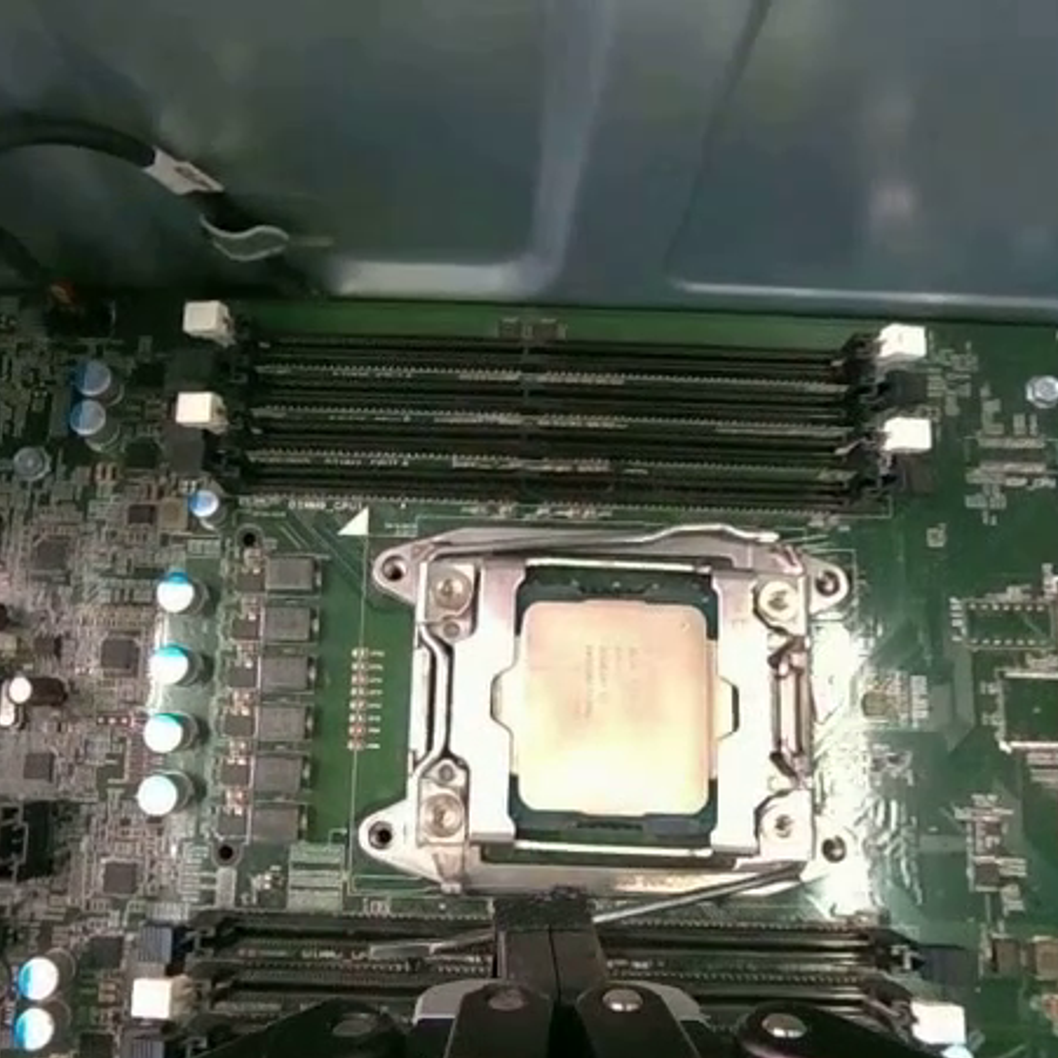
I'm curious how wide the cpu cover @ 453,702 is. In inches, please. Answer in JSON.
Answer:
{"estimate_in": 3.3}
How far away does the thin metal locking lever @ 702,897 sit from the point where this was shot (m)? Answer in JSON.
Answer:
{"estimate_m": 0.189}
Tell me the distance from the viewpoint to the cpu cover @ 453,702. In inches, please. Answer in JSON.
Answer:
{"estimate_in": 7.6}
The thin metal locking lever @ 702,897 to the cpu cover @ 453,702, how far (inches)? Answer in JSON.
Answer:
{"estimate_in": 2.5}
